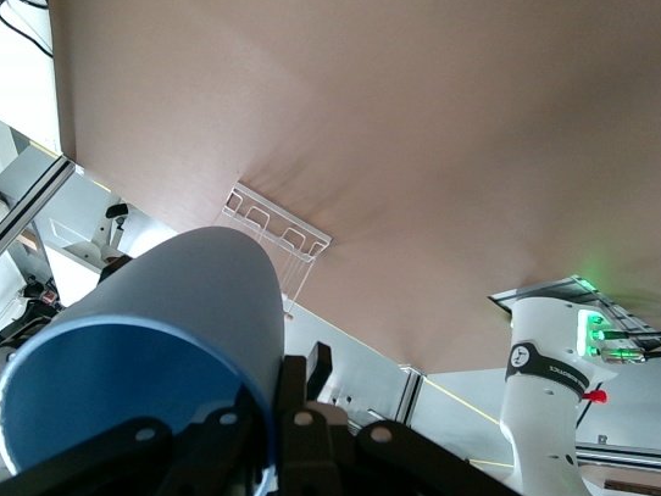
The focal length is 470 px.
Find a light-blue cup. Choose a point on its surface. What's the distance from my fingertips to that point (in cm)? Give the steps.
Where the fingertips would meet: pixel (280, 383), depth: about 16.4 cm
Light-blue cup: pixel (179, 330), depth: about 12.1 cm
Forward = object depth - fingertip depth = 12.1 - 16.4 = -4.3 cm
Right of the fingertips: about -2.3 cm
Down from the fingertips: about -2.9 cm
Total distance = sqrt(forward^2 + right^2 + down^2) = sqrt((-4.3)^2 + (-2.3)^2 + (-2.9)^2) = 5.7 cm
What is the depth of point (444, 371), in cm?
134.2
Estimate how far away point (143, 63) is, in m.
0.777
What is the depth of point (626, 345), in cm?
76.4
